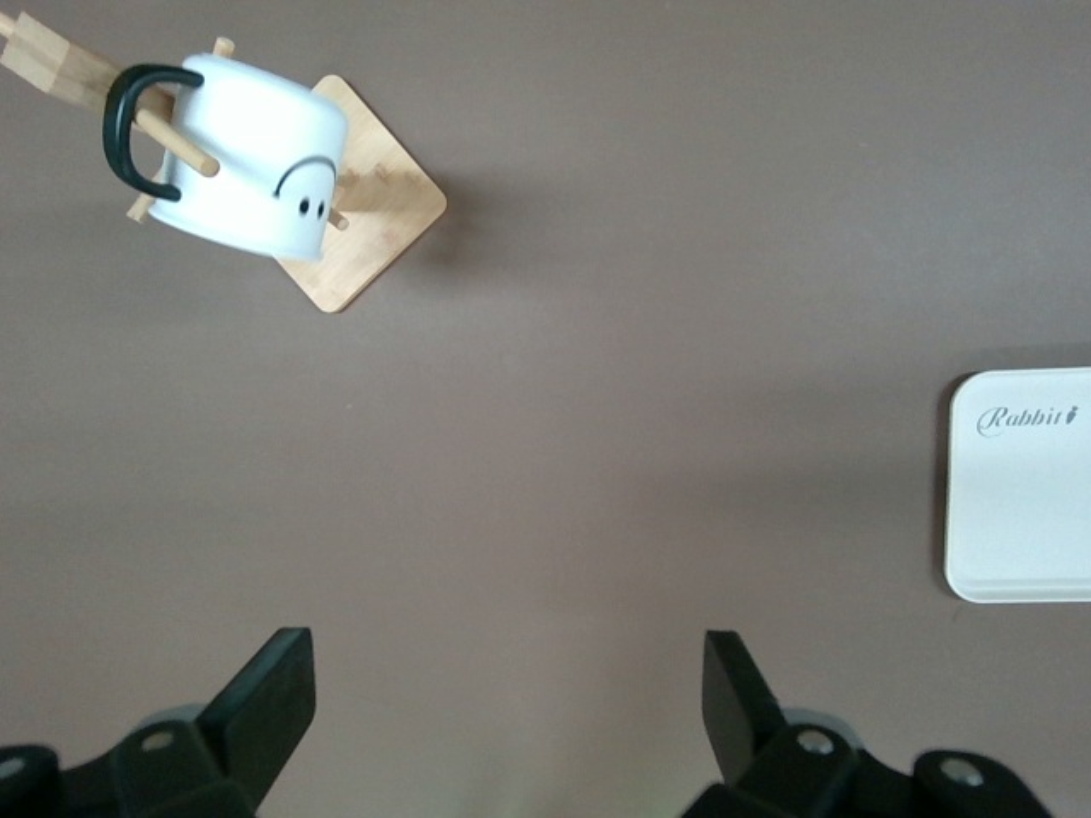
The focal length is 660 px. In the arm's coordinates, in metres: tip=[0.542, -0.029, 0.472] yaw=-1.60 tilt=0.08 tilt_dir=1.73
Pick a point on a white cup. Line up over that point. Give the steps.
White cup: pixel (275, 135)
Spot straight below the gripper: (578, 429)
Error right in the picture ≈ -0.142 m
Error up in the picture ≈ 0.191 m
Picture right, in the arm's axes = (cos(yaw), sin(yaw)) = (cos(-1.60), sin(-1.60)) = (-0.029, -1.000)
Picture up, in the arm's axes = (-sin(yaw), cos(yaw)) = (1.000, -0.029)
Move = error right * picture right + error up * picture up = -0.142 * (-0.029, -1.000) + 0.191 * (1.000, -0.029) = (0.195, 0.136) m
Goal = tip + move = (0.542, -0.029) + (0.195, 0.136) = (0.737, 0.107) m
Length of the move = sqrt(0.195^2 + 0.136^2) = 0.238 m
Lined up already (within 0.02 m)? 0.238 >= 0.02, so no
